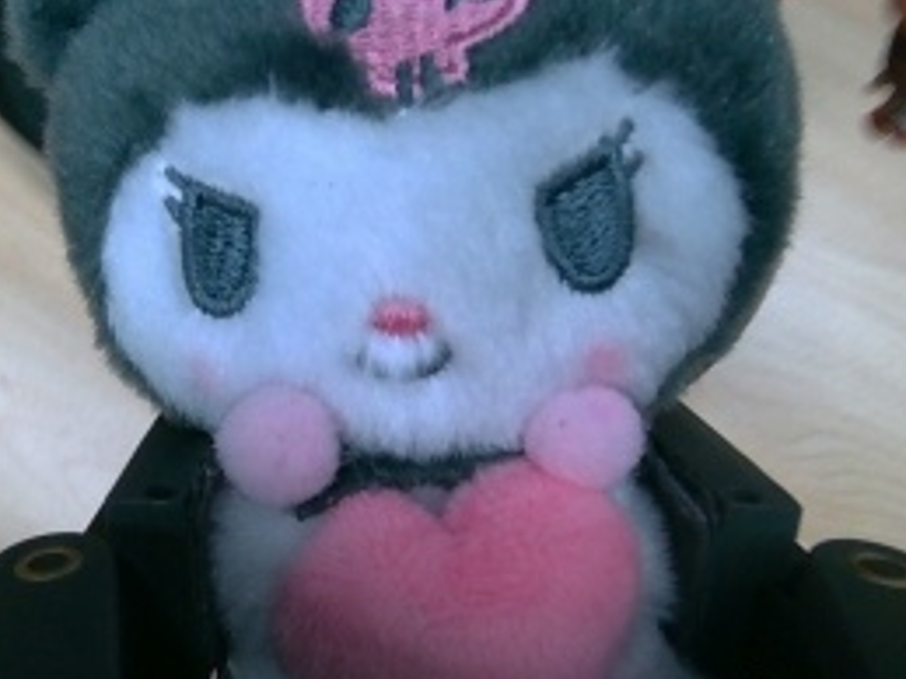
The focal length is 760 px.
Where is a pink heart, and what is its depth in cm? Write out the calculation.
Pixel: (453, 617)
Endpoints: (310, 542), (607, 667)
Size in pixels = sqrt((607 - 310)**2 + (667 - 542)**2) = 322 px
Physical size ~ 2.8 cm
Distance from the camera = focal length * physical size / size in pixels = 760 * 2.8 / 322 = 6.6 cm
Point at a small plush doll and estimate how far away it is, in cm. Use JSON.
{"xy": [425, 194], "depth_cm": 6.2}
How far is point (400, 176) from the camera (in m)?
0.062
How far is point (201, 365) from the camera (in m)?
0.072
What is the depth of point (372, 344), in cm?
6.7
